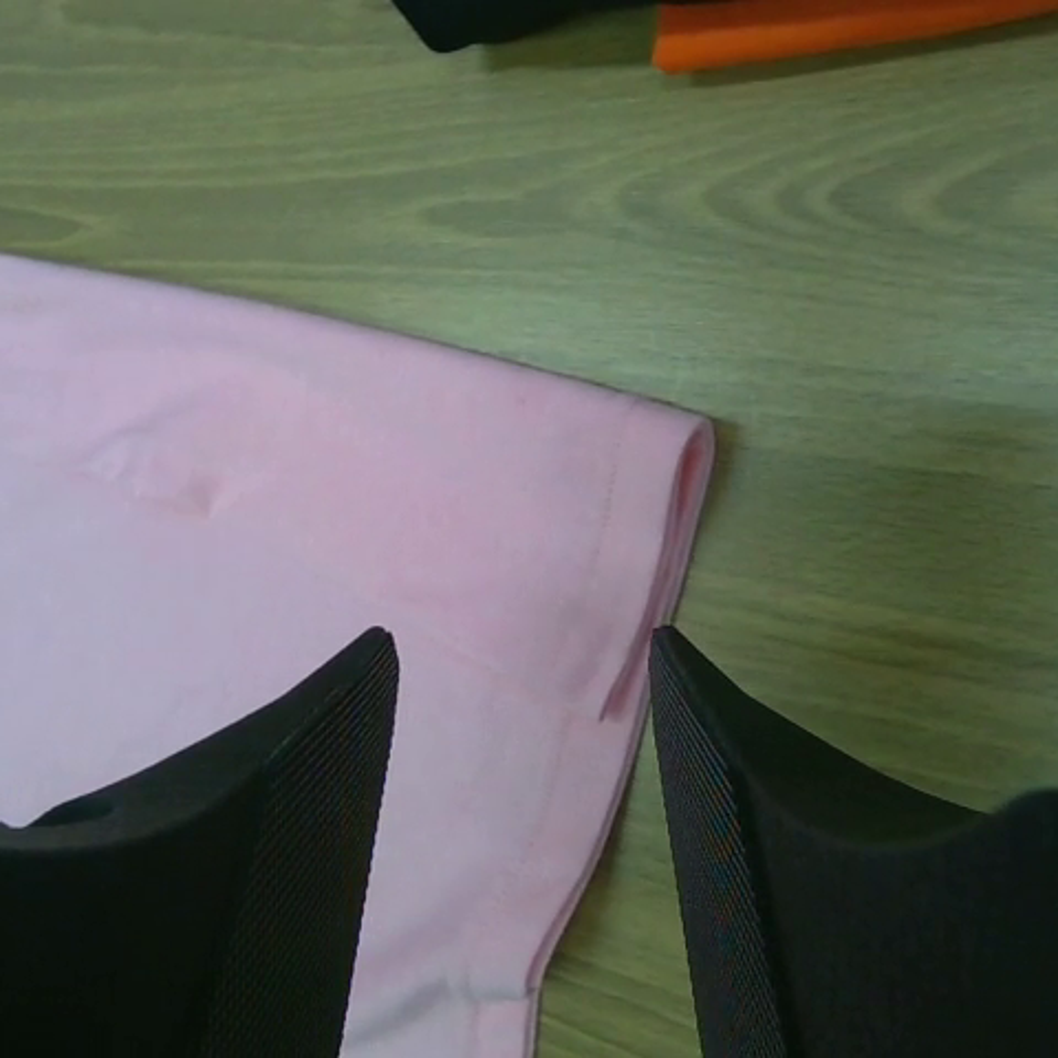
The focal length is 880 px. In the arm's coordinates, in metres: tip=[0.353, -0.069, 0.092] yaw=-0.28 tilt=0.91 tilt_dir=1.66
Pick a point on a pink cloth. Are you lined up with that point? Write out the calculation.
Pink cloth: at (133, 497)
Going straight down, the gripper lands at: (649, 602)
Error right in the image ~ -0.187 m
Error up in the image ~ 0.027 m
Image right, in the arm's axes = (cos(yaw), sin(yaw)) = (cos(-0.28), sin(-0.28)) = (0.961, -0.276)
Image up, in the arm's axes = (-sin(yaw), cos(yaw)) = (0.276, 0.961)
Move = error right * image right + error up * image up = -0.187 * (0.961, -0.276) + 0.027 * (0.276, 0.961) = (-0.172, 0.078) m
New position = tip + move = (0.353, -0.069) + (-0.172, 0.078) = (0.181, 0.009) m
Length of the move = sqrt((-0.172)**2 + 0.078**2) = 0.189 m
Lined up (within 0.02 m)? 0.189 >= 0.02, so no
